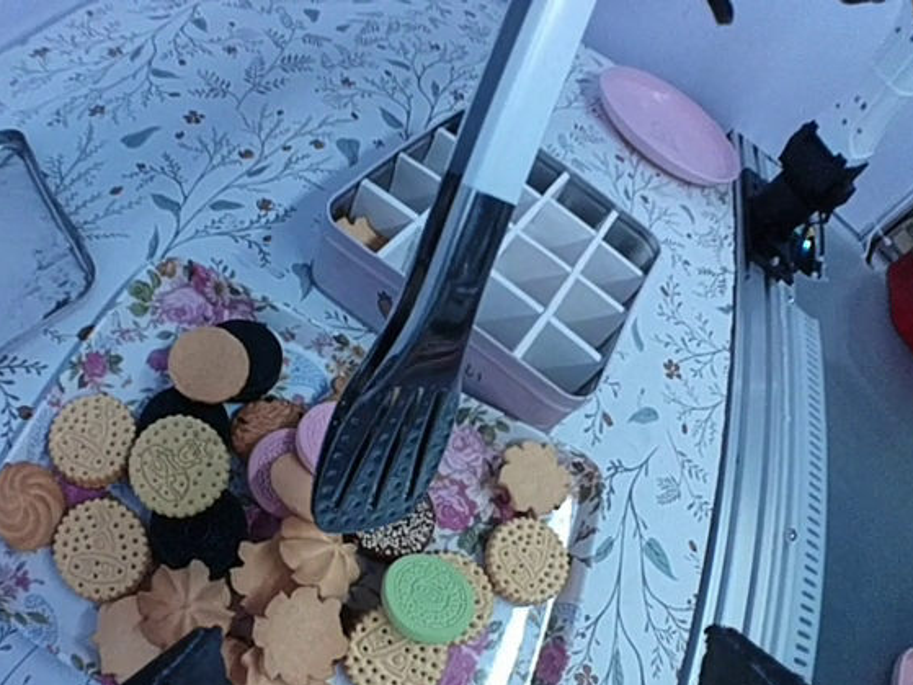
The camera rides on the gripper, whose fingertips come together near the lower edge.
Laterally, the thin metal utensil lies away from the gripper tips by 0.8 inches left.
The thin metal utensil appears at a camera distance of 6.0 inches.
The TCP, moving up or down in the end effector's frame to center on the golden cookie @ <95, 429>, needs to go 1.2 inches down.
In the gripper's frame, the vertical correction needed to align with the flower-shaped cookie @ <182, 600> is 3.1 inches down.
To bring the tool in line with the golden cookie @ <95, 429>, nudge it left.
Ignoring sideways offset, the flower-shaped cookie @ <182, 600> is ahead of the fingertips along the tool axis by 3.1 inches.
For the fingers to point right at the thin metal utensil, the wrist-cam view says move up.
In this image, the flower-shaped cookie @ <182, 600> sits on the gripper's left.
